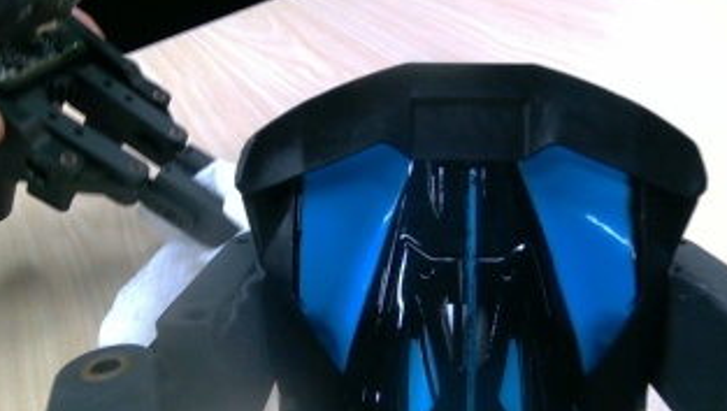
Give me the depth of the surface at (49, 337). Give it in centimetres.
24.2 cm
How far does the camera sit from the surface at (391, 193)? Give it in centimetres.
7.6 cm
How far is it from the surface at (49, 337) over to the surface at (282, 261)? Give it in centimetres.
21.7 cm
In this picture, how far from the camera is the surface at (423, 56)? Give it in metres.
0.376 m
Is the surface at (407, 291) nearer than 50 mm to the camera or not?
nope
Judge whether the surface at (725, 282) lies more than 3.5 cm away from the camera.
yep
